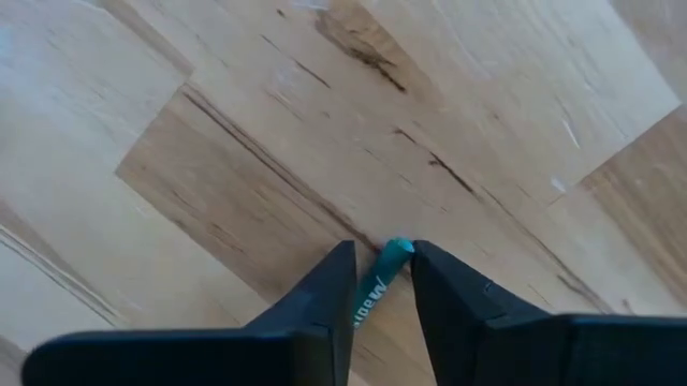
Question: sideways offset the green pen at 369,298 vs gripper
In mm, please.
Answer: left by 4 millimetres

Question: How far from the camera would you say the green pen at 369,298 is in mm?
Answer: about 107 millimetres

